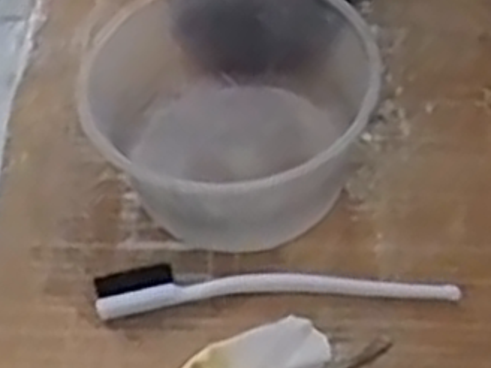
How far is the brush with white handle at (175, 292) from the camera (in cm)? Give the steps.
Edges: (95, 306), (457, 285)
Real span ~ 17.2 cm
Apparent span = sqrt((457 - 95)**2 + (306 - 285)**2) = 363 px
Focal length ~ 1080 px
Distance from the camera = focal length * real span / apparent span = 1080 * 17.2 / 363 = 51.2 cm
